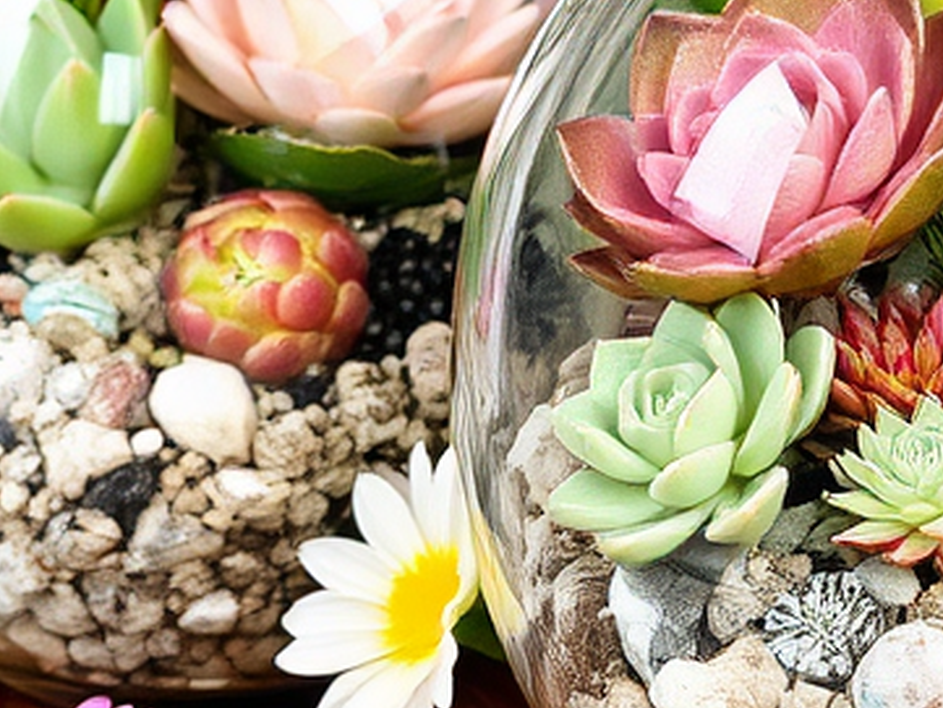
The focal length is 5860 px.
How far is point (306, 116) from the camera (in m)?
1.152
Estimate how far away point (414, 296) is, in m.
1.162
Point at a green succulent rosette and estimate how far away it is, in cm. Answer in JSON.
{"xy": [690, 429], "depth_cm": 99.1}
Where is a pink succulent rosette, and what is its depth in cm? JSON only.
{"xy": [774, 137], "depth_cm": 98.9}
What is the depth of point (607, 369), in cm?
101.2
